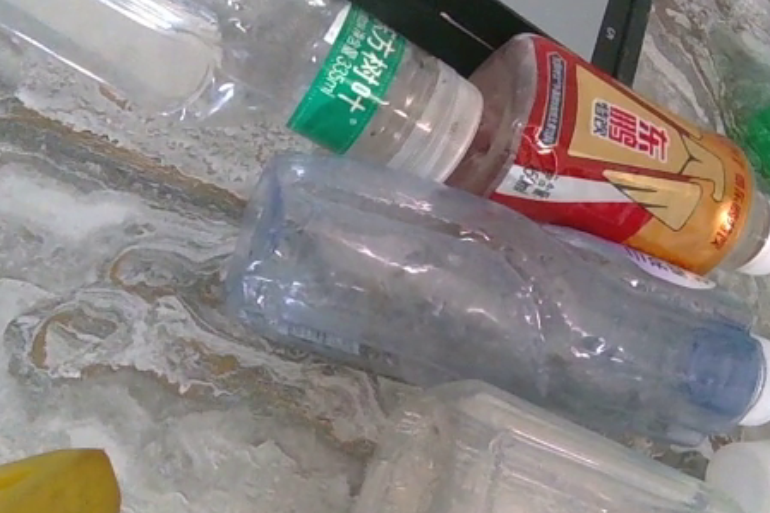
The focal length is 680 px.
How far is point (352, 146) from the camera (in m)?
0.189
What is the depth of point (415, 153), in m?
0.191
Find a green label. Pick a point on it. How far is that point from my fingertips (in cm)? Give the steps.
Where the fingertips would meet: at (450, 484), depth: about 9.3 cm
Green label: at (347, 93), depth: about 18.2 cm
Forward = object depth - fingertip depth = 18.2 - 9.3 = 8.9 cm
Right of the fingertips: about -2.7 cm
Down from the fingertips: about -7.2 cm
Distance = sqrt(forward^2 + right^2 + down^2) = sqrt(8.9^2 + (-2.7)^2 + (-7.2)^2) = 11.8 cm
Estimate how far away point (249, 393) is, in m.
0.186
